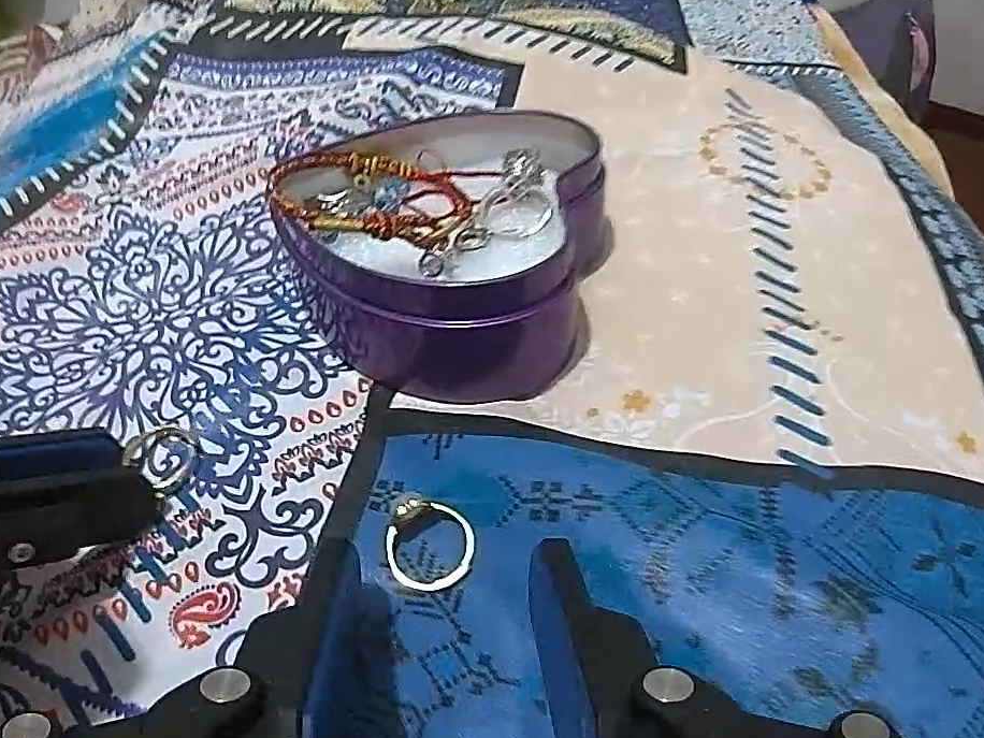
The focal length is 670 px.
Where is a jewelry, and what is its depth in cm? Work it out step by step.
Position in the image: (411, 512)
Opposite edges: (386, 536), (474, 558)
Apparent size = √((474 - 386)² + (558 - 536)²) = 91 px
True size ≈ 2.0 cm
Depth = focal length · true size / apparent size = 670 · 2.0 / 91 = 14.7 cm
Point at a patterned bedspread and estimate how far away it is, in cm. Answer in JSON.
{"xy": [823, 449], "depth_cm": 13.7}
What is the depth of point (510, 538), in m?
0.134
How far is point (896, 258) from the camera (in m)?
0.183
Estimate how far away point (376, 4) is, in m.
0.295
